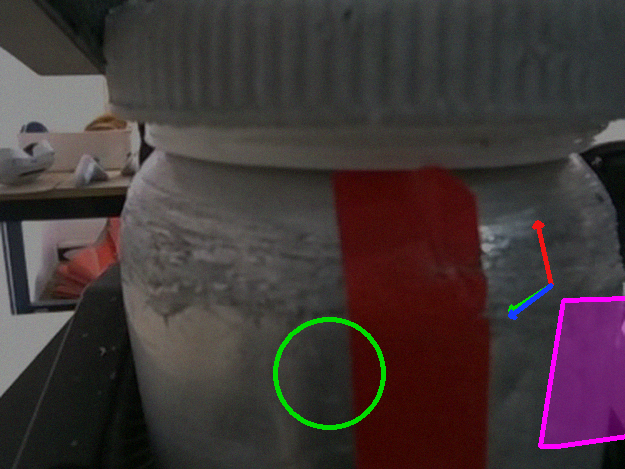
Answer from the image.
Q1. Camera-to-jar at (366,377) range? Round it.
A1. 2 in

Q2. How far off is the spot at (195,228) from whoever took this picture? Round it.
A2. 2 in

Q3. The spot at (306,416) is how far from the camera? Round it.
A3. 2 in

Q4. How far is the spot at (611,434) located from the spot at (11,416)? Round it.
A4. 2 in

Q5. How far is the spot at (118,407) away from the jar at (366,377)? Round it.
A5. 1 in

